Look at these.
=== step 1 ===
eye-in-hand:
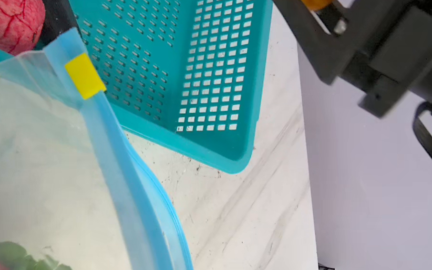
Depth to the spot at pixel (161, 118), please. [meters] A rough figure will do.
About 0.39 m.
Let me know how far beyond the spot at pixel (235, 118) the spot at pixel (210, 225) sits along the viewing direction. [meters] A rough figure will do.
Depth difference is 0.09 m.
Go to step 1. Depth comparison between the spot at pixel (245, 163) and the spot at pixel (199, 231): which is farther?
The spot at pixel (199, 231) is the more distant one.
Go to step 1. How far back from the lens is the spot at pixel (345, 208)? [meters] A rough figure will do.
It's 0.73 m away.
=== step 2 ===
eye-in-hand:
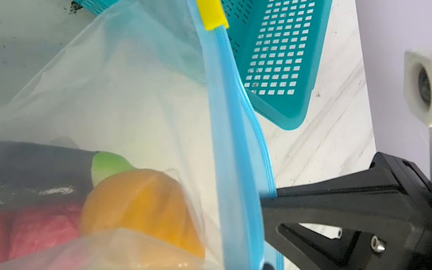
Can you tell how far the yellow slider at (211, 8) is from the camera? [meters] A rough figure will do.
0.13 m from the camera.
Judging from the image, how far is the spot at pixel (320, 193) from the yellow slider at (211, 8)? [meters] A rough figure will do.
Looks like 0.11 m.
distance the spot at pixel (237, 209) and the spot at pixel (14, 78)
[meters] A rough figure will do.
My estimate is 0.27 m.
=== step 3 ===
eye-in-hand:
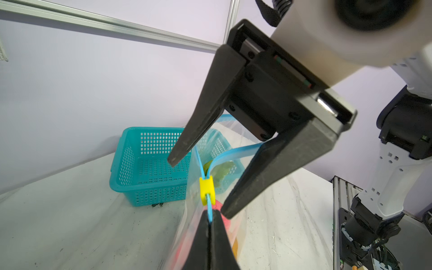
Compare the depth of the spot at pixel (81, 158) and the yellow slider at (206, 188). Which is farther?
The spot at pixel (81, 158) sits farther back.
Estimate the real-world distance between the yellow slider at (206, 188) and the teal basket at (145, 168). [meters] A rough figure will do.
Looks like 0.49 m.
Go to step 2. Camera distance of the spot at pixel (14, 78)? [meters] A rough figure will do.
It's about 0.29 m away.
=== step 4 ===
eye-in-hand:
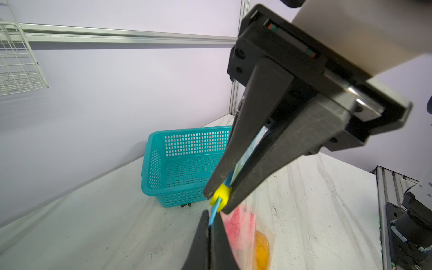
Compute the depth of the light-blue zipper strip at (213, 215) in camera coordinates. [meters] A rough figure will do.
Maybe 0.09 m.
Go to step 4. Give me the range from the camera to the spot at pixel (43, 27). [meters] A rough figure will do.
Somewhere near 0.31 m.
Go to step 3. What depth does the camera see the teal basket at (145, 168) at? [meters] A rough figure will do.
About 0.52 m.
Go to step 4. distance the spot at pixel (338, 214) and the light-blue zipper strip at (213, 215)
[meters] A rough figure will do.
roughly 0.54 m
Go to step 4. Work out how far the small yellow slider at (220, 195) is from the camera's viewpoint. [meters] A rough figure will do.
Approximately 0.09 m.
